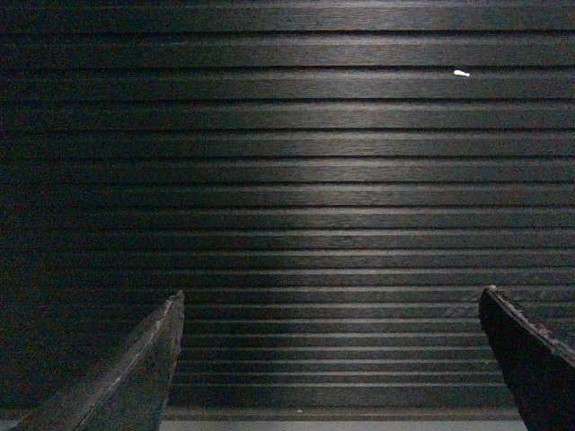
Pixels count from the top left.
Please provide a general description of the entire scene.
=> The image shows a dark surface with evenly spaced horizontal ridges or slats that fills most of the view. Two dark gripper fingers extend inward from the lower left and lower right corners. A small white mark or fragment is visible toward the upper right, and a pale strip runs along the bottom edge.
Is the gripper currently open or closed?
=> The gripper is open.
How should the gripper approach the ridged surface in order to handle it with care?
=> The gripper should approach slowly and make only light contact, so as to avoid scraping or catching on the ridges.
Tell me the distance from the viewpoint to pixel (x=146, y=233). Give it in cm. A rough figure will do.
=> 32
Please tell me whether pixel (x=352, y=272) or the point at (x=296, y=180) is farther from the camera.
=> pixel (x=352, y=272)
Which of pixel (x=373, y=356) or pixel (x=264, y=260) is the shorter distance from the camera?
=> pixel (x=264, y=260)
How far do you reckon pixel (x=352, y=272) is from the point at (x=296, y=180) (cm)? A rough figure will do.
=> 11
